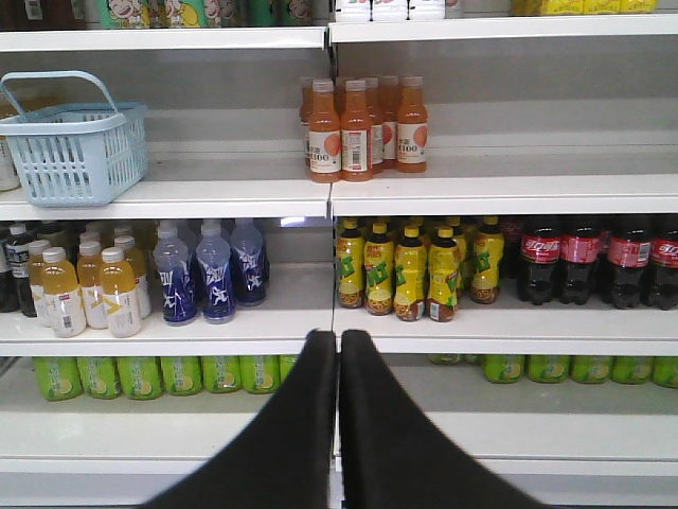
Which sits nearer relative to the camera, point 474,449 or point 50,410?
point 474,449

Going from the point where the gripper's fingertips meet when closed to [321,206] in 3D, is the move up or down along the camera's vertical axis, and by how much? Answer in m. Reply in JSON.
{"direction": "up", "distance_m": 0.091}

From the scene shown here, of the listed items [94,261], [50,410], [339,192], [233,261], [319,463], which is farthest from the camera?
[50,410]

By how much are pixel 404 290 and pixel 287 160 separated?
16.42 inches

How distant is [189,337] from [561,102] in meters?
0.985

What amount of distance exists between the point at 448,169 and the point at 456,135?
0.159 meters

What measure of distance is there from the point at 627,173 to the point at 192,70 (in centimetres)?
97.1

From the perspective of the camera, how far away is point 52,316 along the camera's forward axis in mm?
1063

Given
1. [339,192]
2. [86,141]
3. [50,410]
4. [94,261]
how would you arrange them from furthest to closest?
[50,410]
[94,261]
[339,192]
[86,141]

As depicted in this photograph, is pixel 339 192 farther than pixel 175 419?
No

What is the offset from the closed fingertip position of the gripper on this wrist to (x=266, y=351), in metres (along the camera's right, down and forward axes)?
(-0.142, 0.201, 0.960)

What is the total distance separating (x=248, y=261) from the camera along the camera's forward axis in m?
1.169

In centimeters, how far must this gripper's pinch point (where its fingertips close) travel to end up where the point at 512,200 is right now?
88.8

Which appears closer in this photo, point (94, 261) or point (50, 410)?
point (94, 261)

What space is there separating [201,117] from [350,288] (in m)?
0.545

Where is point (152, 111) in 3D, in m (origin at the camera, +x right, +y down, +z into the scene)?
(-0.438, -0.305, 1.258)

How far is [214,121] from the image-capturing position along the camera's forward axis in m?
1.261

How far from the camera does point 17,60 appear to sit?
1.222m

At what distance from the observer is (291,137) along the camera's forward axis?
1268 millimetres

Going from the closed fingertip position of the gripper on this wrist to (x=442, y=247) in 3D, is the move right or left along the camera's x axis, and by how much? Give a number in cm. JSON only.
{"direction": "right", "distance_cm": 21.5}

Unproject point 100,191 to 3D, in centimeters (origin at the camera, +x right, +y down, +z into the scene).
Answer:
(-41.9, -8.6, 93.8)

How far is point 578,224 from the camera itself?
111.4cm

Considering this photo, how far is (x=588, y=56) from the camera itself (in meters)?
1.178

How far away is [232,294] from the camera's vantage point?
3.777 ft

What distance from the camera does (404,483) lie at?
6.3cm

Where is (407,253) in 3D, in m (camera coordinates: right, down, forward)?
(0.146, 0.030, 1.067)

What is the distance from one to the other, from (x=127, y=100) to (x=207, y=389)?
2.405 ft
